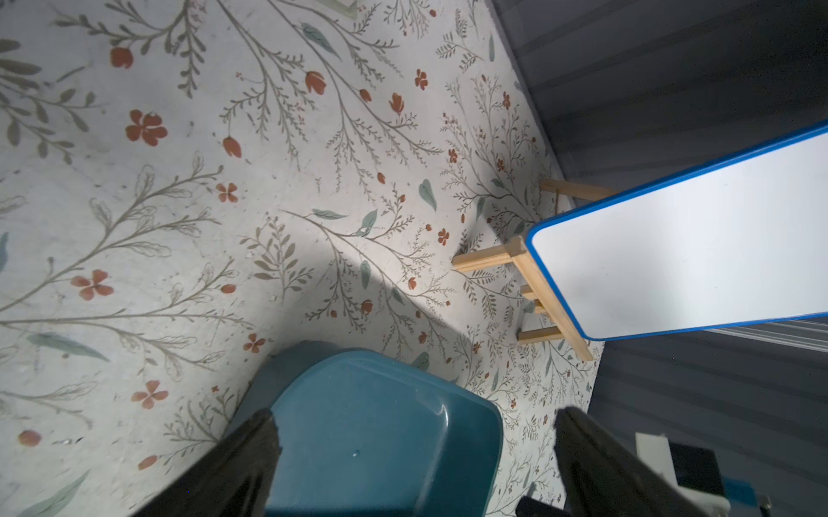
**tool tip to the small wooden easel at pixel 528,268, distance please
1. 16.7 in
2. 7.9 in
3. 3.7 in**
2

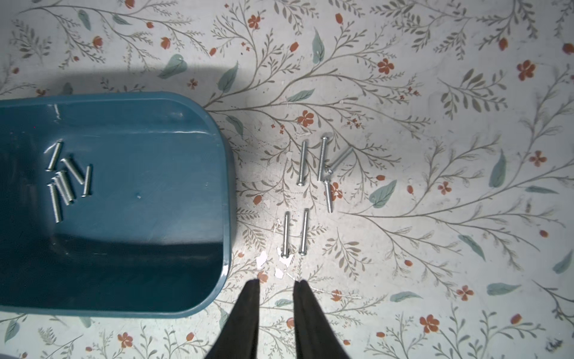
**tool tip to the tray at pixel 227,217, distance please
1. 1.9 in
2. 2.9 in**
2

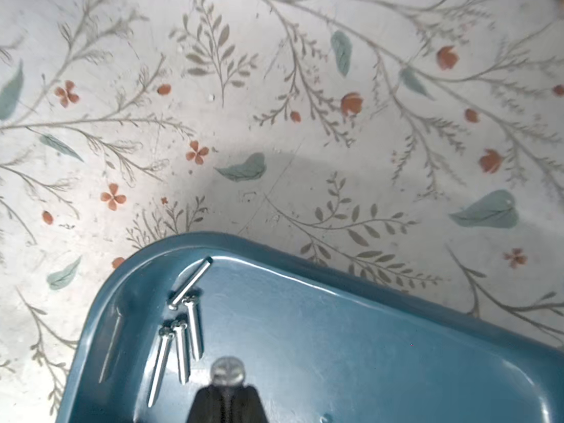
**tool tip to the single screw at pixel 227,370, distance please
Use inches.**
0.3 in

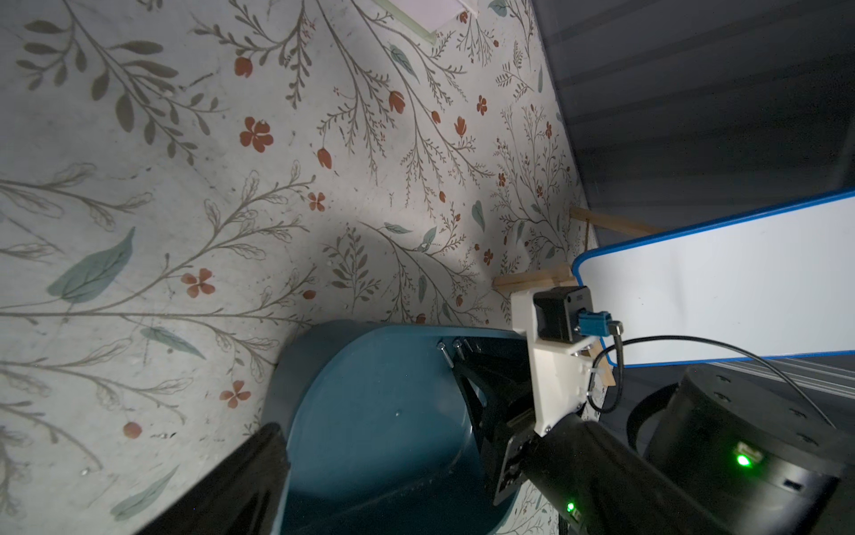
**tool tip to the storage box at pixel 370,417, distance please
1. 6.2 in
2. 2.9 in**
1

